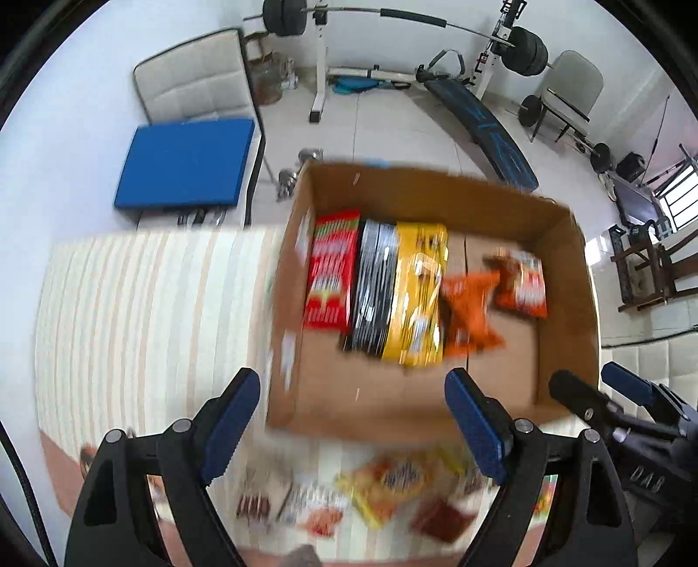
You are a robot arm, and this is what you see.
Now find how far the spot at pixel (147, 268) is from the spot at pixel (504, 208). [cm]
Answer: 50.7 cm.
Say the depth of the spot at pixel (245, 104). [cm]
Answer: 64.1 cm.
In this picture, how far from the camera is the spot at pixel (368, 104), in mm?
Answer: 1366 mm.
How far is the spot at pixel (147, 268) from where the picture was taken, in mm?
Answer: 330 mm.
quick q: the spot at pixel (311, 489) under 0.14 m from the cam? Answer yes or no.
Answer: No.
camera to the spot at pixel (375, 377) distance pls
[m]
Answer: 0.285 m.
